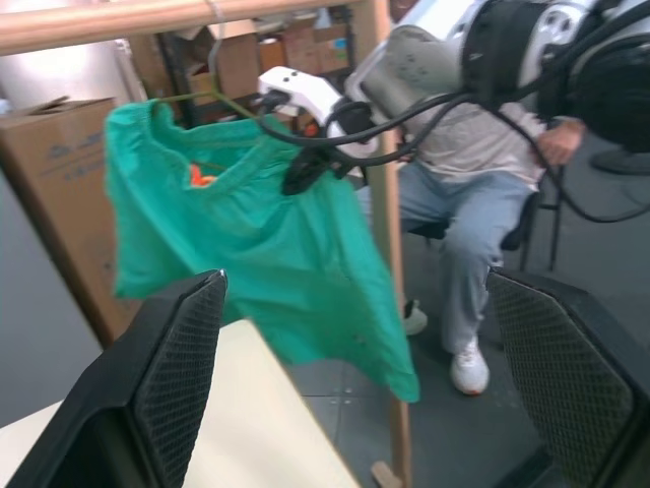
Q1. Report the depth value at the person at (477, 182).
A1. roughly 113.8 cm

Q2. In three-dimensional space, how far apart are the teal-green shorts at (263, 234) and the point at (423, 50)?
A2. roughly 24.9 cm

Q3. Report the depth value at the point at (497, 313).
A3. roughly 10.2 cm

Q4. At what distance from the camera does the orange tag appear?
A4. roughly 44.0 cm

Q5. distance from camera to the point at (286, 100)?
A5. roughly 35.6 cm

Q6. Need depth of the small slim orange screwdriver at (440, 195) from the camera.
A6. The camera can't see the small slim orange screwdriver from here.

